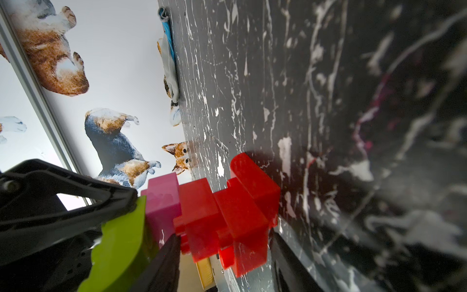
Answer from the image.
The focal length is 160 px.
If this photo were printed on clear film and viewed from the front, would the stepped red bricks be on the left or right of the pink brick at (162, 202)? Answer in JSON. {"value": "right"}
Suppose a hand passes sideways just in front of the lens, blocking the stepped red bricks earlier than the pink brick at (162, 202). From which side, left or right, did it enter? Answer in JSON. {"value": "right"}
